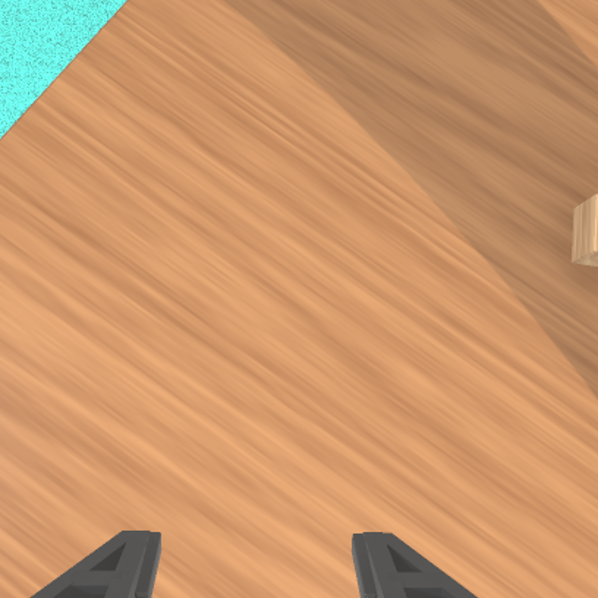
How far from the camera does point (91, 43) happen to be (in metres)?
0.334

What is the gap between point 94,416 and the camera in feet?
0.970

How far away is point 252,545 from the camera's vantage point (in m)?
0.293

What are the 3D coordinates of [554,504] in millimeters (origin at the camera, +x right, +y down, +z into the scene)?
(117, 94, 316)

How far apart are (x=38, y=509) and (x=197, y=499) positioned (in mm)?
68

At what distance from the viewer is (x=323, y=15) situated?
13.98 inches

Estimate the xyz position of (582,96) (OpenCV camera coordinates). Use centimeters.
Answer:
(14.9, -10.7, 36.5)

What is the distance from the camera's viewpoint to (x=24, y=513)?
28.3 cm

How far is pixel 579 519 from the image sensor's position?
316mm

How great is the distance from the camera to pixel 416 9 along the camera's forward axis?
14.31 inches

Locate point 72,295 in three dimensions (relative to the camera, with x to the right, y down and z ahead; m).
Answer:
(-0.104, -0.002, 0.306)

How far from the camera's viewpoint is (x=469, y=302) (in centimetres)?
33.2

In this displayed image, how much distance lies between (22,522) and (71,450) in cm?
3.5

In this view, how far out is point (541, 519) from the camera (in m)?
0.314
